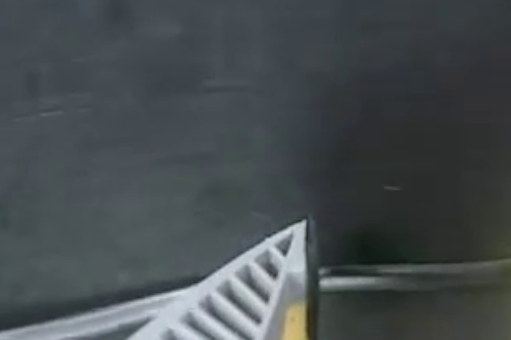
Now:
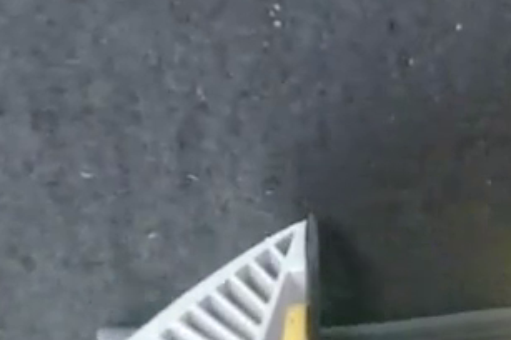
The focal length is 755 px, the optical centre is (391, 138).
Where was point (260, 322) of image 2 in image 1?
on the gripper
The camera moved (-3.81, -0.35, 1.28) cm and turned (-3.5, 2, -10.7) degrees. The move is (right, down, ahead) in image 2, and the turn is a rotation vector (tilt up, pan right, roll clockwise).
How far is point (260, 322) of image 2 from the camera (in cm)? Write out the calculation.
Match in image 1: it moves with the camera, so can't triangulate
Depth by eye ≈ 10.2 cm
